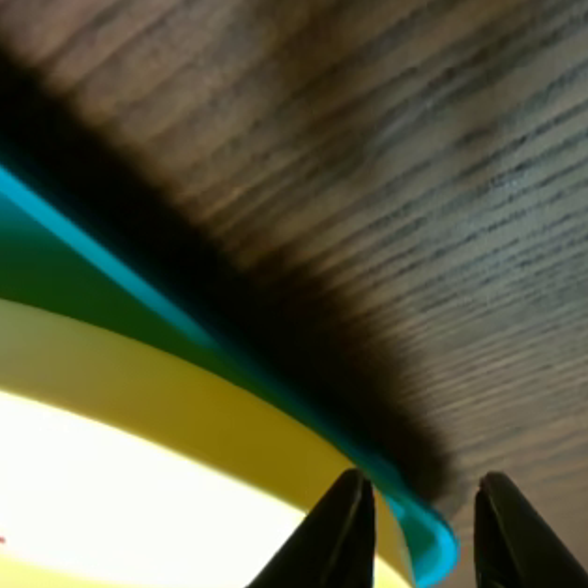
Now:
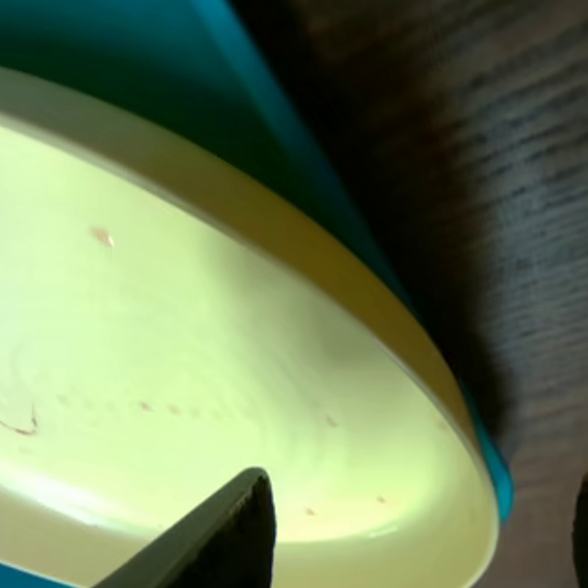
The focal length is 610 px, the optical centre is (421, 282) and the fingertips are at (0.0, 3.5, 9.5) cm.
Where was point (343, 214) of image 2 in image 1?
[225, 353]
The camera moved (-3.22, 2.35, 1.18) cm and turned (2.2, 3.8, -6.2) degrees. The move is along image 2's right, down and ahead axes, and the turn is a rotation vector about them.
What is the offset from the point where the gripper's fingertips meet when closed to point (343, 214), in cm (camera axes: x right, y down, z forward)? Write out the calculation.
In image 1: (225, 353)
Lens distortion: small
With the camera's turn undone = (225, 353) rotated by (-2.2, -3.8, 6.2) degrees = (170, 354)
Disparity in x = 170 − 343 = -173 px
Pixels from centre = 170 − 421 = -251 px
Depth = (focal length × move right − pixels from centre × move ahead) / disparity = (610 × (-3.22) − (-251) × 1.18) / (-173) = (-1964.2 − (-296.18)) / (-173) = -1668.02 / (-173) = 9.6 cm
Right of the camera = (x − centre x) × depth / focal length = (343 − 421) × 9.6 / 610 = -1.2 cm
Down from the camera = (y − centre y) × depth / focal length = (214 − 282) × 9.6 / 610 = -1.1 cm
From the fingertips = (right, down, depth) − fingertips = (-1.2, -1.1, 9.6) − (0.0, 3.5, 9.5) = (-1.2, -4.6, 0.1) cm
Between the fingers? no
